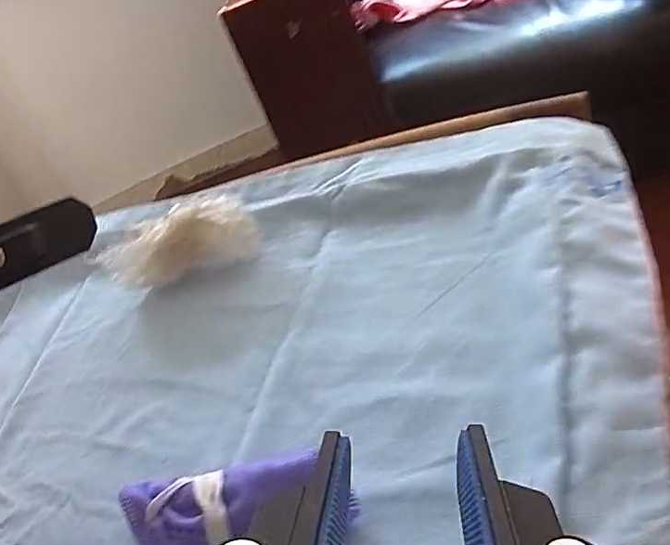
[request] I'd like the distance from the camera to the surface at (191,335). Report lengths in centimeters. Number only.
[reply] 31.6
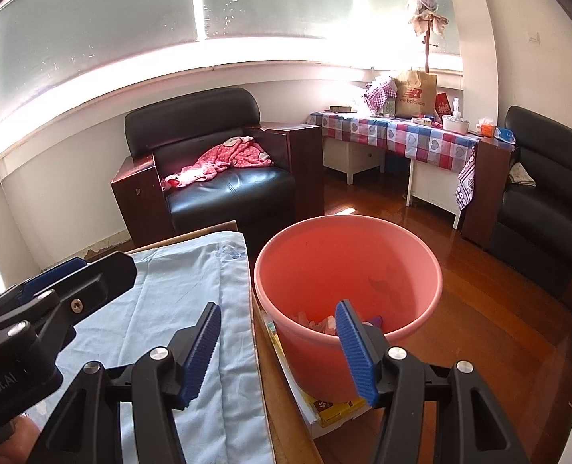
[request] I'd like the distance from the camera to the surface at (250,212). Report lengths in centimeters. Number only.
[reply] 100.5
